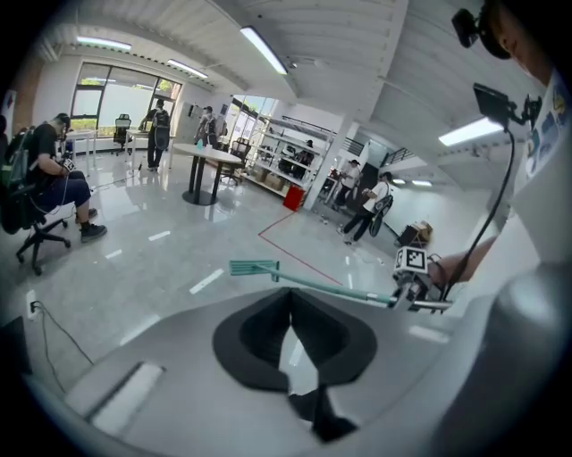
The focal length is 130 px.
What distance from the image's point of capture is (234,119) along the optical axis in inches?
149.19

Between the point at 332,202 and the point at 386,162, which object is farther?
the point at 386,162

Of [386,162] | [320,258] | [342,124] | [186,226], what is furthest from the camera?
[386,162]

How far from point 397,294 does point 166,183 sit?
2.761m

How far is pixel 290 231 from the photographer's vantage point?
1.954 m

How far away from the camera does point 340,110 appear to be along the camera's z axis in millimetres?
2395

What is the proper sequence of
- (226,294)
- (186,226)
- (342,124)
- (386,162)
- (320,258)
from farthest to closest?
(386,162) → (342,124) → (320,258) → (186,226) → (226,294)

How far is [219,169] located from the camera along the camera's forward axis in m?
1.730

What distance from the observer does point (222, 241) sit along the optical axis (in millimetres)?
1254

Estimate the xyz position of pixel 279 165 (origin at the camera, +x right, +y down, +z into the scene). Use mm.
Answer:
(-155, -1514, 3037)

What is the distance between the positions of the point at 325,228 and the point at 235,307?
2639mm

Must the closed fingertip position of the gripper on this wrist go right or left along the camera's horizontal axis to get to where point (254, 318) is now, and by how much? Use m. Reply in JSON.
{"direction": "left", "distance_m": 0.026}

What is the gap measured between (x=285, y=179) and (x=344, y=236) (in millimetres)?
1784

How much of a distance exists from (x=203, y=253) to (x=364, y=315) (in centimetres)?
123.8

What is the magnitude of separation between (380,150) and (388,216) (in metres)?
2.848

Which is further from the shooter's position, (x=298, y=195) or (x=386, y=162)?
(x=386, y=162)

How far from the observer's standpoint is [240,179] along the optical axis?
306.1cm

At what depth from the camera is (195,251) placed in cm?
101.7

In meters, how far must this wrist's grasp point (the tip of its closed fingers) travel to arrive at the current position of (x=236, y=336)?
0.068

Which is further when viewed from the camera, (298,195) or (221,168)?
(298,195)

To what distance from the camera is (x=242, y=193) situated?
2519mm

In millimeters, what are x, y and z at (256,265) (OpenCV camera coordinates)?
(-164, 211, 740)

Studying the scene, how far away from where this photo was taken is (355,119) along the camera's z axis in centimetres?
230.0

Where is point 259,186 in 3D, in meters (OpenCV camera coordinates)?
(-0.673, -1.098, 3.335)

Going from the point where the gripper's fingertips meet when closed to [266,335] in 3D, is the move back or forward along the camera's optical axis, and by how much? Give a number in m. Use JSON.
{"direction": "back", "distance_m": 0.034}

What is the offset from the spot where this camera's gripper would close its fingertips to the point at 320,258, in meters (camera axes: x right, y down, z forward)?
(0.433, 0.328, 1.552)

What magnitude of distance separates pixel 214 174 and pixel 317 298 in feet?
11.651
